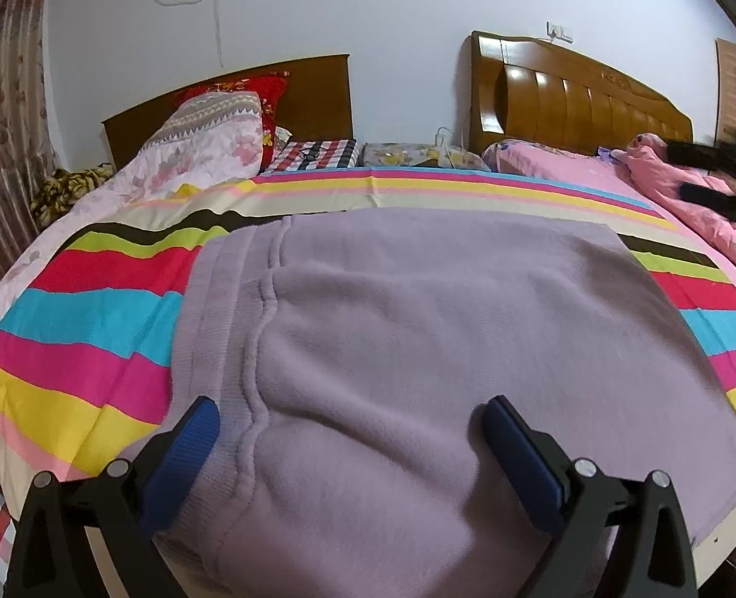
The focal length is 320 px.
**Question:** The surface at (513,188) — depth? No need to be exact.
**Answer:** 43cm

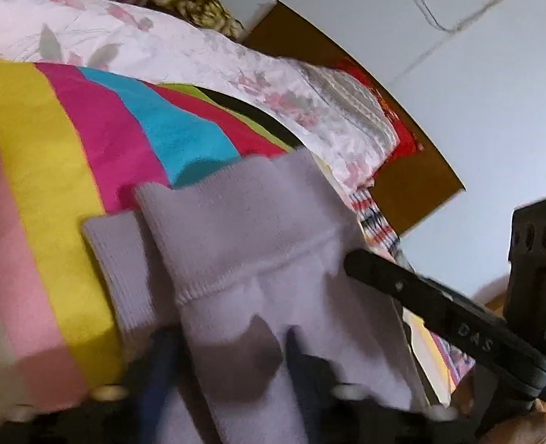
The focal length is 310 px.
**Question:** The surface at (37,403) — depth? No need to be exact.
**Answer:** 7cm

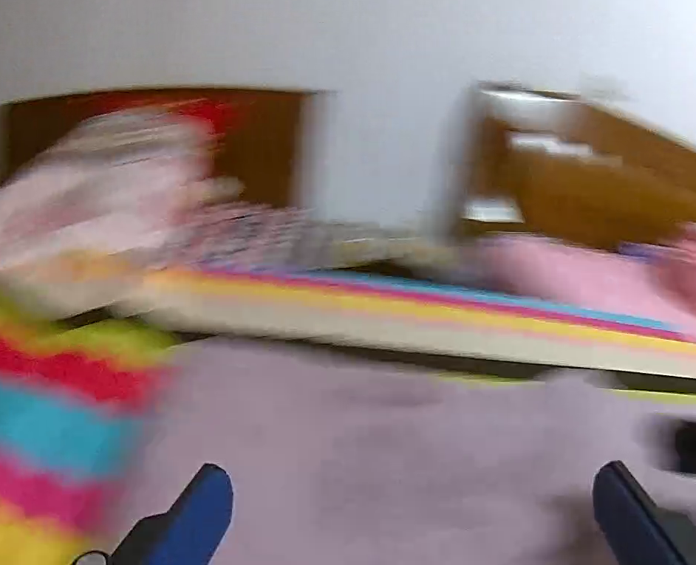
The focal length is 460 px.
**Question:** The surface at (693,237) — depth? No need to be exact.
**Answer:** 127cm

